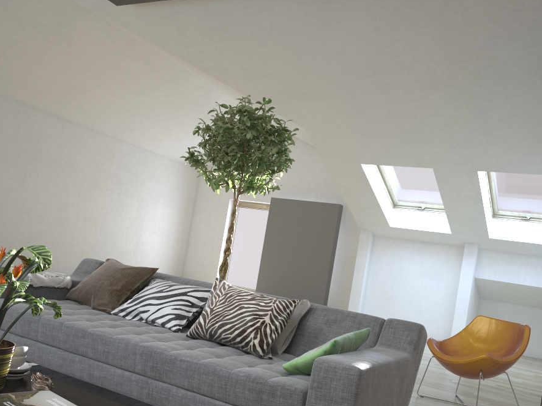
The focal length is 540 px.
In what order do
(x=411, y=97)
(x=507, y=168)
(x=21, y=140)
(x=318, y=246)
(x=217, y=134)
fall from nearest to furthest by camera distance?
(x=217, y=134), (x=411, y=97), (x=507, y=168), (x=21, y=140), (x=318, y=246)

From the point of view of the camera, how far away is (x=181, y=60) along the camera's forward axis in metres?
7.37

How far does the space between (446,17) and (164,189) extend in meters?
8.17

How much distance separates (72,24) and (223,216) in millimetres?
5929

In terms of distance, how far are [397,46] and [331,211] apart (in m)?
5.49

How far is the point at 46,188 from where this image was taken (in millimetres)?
9647

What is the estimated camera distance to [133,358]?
2.52m

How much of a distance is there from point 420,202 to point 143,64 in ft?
16.2

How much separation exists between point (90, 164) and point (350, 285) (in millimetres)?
5497

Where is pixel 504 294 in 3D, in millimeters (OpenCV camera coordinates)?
(3958, 1543, 8940)

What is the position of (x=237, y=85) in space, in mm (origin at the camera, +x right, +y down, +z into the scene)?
(-427, -1530, 7278)

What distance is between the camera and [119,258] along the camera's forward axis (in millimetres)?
11183

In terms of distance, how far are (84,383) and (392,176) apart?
6.40 m

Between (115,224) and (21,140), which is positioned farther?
(115,224)

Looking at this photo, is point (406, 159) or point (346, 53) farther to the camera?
point (406, 159)

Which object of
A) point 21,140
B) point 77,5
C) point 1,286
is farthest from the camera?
point 21,140

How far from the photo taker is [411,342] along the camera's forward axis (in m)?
2.65

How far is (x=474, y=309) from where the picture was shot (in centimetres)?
914

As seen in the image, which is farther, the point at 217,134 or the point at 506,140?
the point at 506,140

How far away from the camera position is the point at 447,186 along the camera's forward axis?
24.8 feet

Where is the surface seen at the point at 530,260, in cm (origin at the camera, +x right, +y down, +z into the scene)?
(412, 91, 840)

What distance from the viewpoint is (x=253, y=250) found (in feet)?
40.3

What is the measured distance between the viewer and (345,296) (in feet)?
35.2
